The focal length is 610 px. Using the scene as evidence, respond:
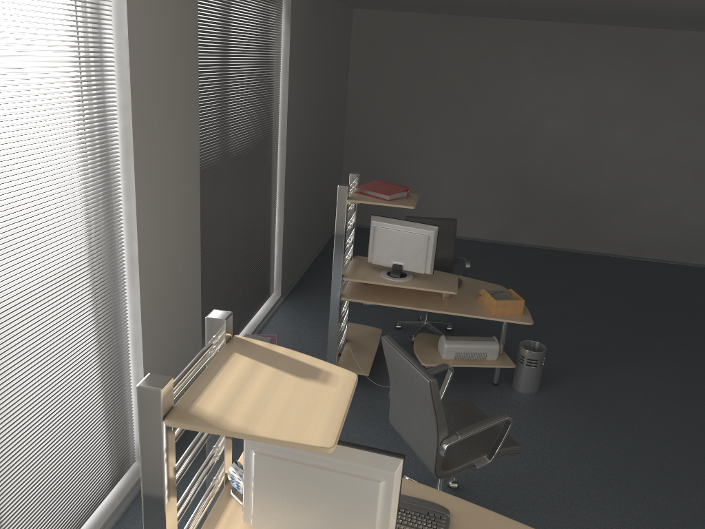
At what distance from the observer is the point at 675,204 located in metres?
8.23

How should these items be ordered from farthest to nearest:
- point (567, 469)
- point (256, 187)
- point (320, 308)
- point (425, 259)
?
point (320, 308) > point (256, 187) > point (425, 259) > point (567, 469)

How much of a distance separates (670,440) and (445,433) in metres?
2.32

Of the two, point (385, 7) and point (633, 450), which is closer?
point (633, 450)

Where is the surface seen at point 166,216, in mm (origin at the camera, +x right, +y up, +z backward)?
(-1049, 269, -3439)

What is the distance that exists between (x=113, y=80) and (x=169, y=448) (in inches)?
74.1

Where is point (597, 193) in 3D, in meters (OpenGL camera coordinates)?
(3.36, 0.98, -8.36)

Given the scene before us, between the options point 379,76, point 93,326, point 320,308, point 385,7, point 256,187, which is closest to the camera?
point 93,326

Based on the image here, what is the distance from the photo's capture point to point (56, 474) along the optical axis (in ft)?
9.19

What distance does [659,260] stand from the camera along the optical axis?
848cm

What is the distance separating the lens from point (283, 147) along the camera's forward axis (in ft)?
18.8

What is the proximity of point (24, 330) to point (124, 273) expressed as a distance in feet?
2.52

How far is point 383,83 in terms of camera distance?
8385 millimetres

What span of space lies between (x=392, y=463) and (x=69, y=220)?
177cm

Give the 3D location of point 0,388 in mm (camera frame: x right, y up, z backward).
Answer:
(-1359, -480, -2356)

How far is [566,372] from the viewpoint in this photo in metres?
5.20

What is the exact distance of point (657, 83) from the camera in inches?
308

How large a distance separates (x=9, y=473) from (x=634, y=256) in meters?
8.14

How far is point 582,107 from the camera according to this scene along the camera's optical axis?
317 inches

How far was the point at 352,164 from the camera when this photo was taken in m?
8.82

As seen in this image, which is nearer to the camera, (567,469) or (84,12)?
(84,12)

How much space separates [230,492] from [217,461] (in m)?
0.12

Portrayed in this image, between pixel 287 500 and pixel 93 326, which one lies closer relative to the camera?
pixel 287 500
